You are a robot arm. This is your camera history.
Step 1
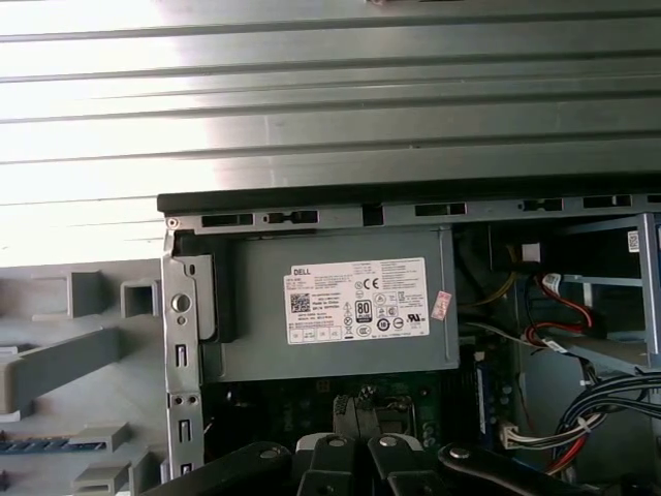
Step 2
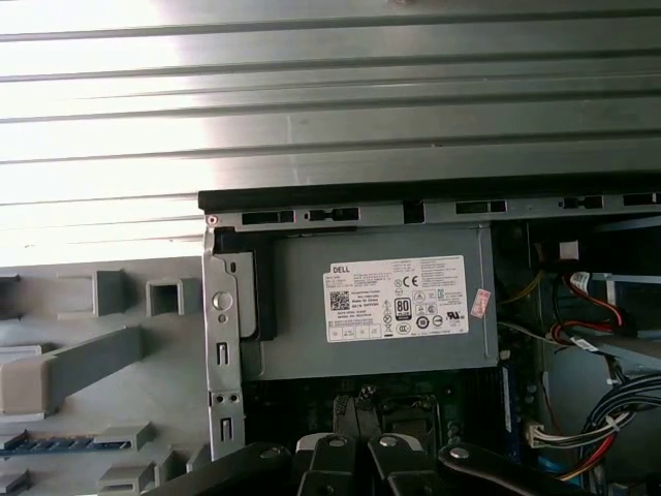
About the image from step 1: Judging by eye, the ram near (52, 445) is 34.8 cm from the camera.
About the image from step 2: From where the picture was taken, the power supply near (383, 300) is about 22.2 cm away.
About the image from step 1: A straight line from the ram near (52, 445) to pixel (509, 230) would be 40.2 cm long.
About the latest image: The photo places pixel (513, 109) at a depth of 38.7 cm.
